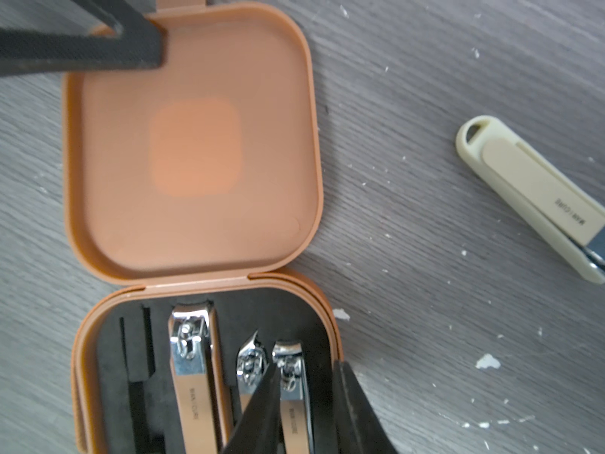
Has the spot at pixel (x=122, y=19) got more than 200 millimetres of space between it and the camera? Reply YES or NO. NO.
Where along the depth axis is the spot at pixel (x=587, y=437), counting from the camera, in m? Approximately 0.111 metres.
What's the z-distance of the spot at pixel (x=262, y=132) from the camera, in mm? Close to 111 millimetres.
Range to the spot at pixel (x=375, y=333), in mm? Depth: 116 millimetres.
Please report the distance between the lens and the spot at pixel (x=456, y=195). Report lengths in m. I'd estimate 0.111 metres.
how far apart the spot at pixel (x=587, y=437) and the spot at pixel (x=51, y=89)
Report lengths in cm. Estimated: 28.9 centimetres.
